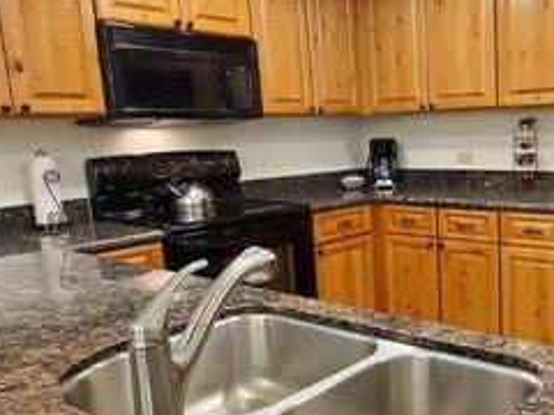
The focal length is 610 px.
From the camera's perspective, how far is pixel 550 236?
2601 mm

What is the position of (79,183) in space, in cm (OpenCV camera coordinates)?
(-84, -10, 316)

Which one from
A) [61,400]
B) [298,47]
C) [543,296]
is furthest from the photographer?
[298,47]

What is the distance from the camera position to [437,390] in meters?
1.05

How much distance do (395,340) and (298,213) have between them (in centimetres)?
195

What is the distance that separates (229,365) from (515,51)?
234 centimetres

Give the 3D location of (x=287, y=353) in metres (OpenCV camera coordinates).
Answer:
(0.03, 0.33, 1.38)

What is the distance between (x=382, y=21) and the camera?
3643 mm

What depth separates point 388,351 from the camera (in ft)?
3.59

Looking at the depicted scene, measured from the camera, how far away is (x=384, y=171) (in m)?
3.88

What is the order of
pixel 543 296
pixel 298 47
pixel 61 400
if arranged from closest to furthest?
pixel 61 400 < pixel 543 296 < pixel 298 47

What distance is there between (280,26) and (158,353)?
2.88 meters

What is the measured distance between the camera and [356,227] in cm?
336

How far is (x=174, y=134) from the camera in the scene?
135 inches

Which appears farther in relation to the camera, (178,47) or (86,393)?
(178,47)

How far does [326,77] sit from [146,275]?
2.15 meters

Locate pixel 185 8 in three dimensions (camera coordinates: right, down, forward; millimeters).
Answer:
(-365, -908, 3066)

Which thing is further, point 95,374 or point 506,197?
point 506,197

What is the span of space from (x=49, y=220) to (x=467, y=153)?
7.27 feet

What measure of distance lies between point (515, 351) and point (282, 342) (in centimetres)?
57

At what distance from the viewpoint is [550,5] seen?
2.79 meters

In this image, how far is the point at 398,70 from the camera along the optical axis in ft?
11.7

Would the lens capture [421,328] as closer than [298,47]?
Yes
